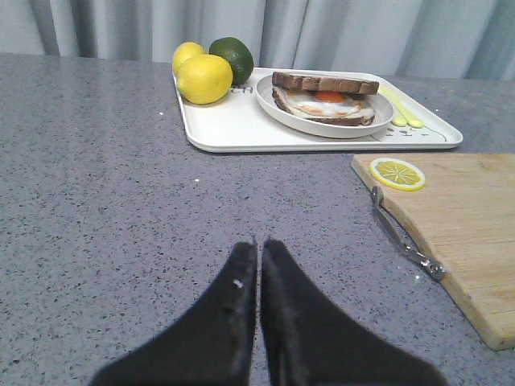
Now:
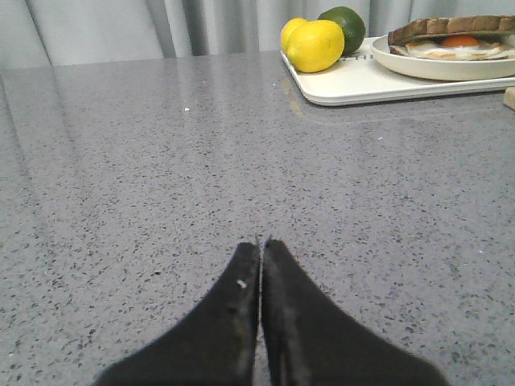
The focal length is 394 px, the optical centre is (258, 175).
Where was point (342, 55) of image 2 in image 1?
[230, 87]
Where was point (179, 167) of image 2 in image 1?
[49, 221]
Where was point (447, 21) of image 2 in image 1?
[319, 80]
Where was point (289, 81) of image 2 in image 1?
[177, 111]
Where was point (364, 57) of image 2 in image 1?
[250, 90]
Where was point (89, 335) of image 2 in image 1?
out of view
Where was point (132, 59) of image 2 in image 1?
[6, 50]
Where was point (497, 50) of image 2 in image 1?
[356, 108]
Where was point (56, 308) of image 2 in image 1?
out of view
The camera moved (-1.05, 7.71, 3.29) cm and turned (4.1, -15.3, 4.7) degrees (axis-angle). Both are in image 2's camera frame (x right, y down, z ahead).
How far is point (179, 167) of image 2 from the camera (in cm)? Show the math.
Same point in image 1: (49, 221)
Lens distortion: small
Without the rotation = (49, 221) rotated by (-4.1, 15.3, -4.7) degrees = (173, 256)
Shift in y = 256 − 167 = 89 px
Pixels from centre = 256 − 175 = 81 px
Depth = (focal length × move down − pixels from centre × move ahead) ÷ shift = (394 × 7.71 − 81 × 3.29) ÷ 89 = (3037.74 − 266.49) ÷ 89 = 2771.25 ÷ 89 = 31.1 cm
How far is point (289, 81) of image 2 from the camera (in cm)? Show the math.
Same point in image 1: (177, 111)
Lens distortion: small
Without the rotation = (177, 111) rotated by (-4.1, 15.3, -4.7) degrees = (280, 143)
Shift in y = 143 − 81 = 62 px
Pixels from centre = 143 − 175 = -32 px
Depth = (focal length × move down − pixels from centre × move ahead) ÷ shift = (394 × 7.71 − (-32) × 3.29) ÷ 62 = (3037.74 − (-105.28)) ÷ 62 = 3143.02 ÷ 62 = 50.7 cm
